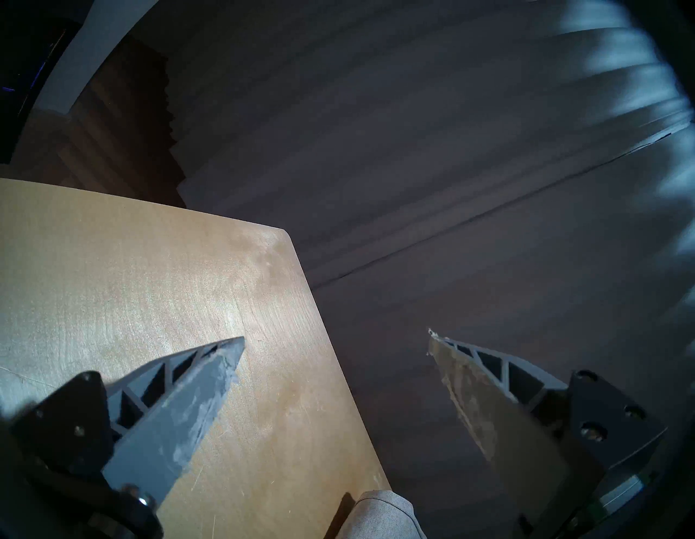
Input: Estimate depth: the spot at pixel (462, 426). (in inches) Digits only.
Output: 35.4
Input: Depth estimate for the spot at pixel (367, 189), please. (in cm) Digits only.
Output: 100.9
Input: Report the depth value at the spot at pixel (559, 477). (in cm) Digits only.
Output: 4.2
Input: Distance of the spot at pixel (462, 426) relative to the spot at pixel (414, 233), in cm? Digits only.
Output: 73.7
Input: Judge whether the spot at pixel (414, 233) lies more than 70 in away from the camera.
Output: no
